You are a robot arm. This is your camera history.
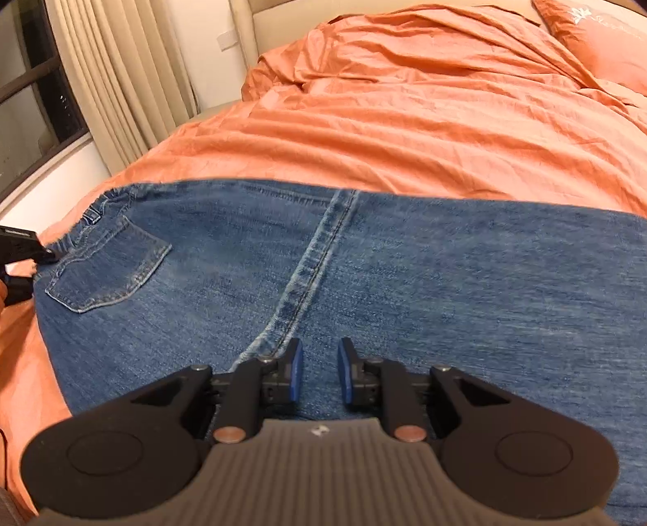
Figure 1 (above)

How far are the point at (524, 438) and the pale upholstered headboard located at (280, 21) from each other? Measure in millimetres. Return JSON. {"result_mm": 1332}
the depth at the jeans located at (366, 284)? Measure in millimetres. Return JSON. {"result_mm": 183}
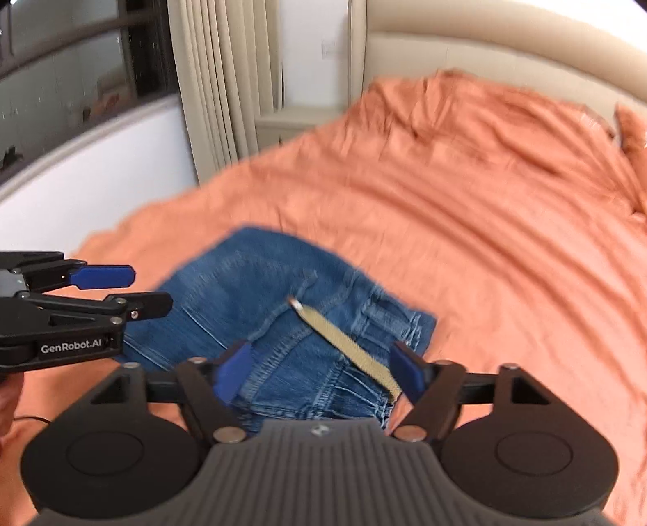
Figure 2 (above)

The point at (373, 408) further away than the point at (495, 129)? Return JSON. {"result": false}
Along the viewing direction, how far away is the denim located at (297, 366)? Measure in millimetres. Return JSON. {"result_mm": 258}
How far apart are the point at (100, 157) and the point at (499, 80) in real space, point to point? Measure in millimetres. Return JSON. {"result_mm": 1580}
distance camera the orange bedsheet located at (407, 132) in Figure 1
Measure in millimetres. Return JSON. {"result_mm": 323}
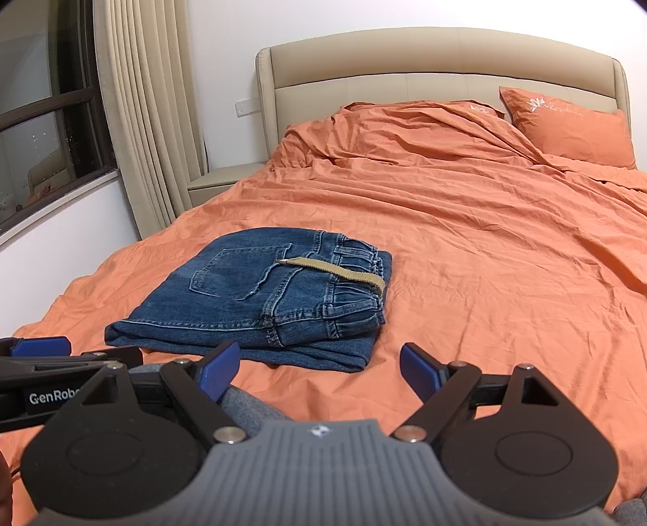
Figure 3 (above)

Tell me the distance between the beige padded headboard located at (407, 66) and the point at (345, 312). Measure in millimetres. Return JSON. {"result_mm": 1286}
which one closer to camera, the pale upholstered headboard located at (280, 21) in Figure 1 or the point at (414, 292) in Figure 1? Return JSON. {"result": "point at (414, 292) in Figure 1"}
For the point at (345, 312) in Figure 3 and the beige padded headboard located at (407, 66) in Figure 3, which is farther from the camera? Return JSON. {"result": "beige padded headboard located at (407, 66) in Figure 3"}
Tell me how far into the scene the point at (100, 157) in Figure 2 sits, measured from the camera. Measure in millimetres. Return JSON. {"result_mm": 947}
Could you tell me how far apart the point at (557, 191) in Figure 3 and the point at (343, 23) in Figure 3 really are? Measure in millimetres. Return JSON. {"result_mm": 1219}
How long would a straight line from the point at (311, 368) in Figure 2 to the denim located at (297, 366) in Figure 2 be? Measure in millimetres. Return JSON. {"result_mm": 13}
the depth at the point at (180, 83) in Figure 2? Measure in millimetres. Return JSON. {"result_mm": 1044}
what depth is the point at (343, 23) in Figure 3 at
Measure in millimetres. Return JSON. {"result_mm": 1146}
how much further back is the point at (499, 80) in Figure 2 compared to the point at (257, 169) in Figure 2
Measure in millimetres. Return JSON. {"result_mm": 187}
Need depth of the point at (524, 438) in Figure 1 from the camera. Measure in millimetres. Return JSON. {"result_mm": 46}
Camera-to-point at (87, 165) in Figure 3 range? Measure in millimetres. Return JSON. {"result_mm": 1251}
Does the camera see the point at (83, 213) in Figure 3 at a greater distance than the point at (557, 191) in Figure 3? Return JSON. {"result": true}
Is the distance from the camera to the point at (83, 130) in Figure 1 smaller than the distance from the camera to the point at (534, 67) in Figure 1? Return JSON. {"result": false}
